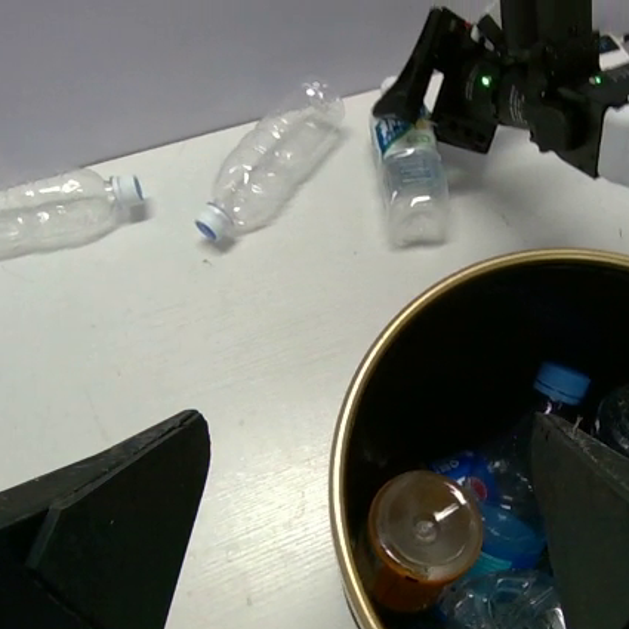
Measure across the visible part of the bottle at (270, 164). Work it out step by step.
Actual span ~ 8.4 cm
Edges: (241, 139), (297, 187)
Apparent span = sqrt((297 - 241)**2 + (187 - 139)**2) = 74 px
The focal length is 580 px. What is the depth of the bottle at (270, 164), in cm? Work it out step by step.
Depth = focal length * actual span / apparent span = 580 * 8.4 / 74 = 65.8 cm
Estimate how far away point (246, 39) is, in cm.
58.2
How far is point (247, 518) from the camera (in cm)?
49.0
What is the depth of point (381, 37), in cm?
63.9
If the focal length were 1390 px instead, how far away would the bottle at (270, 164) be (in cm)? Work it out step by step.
Depth = focal length * actual span / apparent span = 1390 * 8.4 / 74 = 157.8 cm
